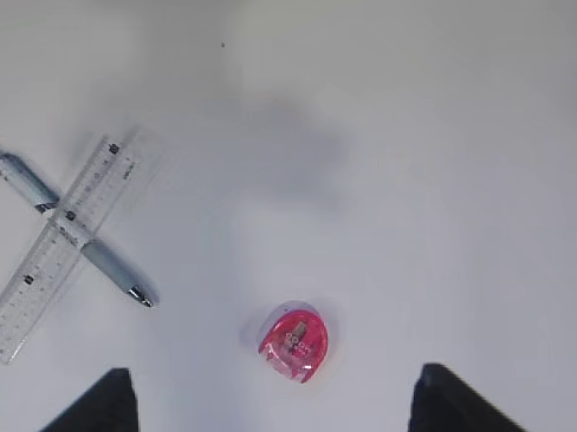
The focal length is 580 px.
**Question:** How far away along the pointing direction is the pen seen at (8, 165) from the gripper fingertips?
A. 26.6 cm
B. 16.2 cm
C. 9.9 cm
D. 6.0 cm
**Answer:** A.

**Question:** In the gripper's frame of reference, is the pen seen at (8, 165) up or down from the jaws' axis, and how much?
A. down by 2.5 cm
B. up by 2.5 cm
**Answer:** A.

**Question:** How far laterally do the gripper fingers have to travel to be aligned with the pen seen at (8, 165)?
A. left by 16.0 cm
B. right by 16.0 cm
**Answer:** A.

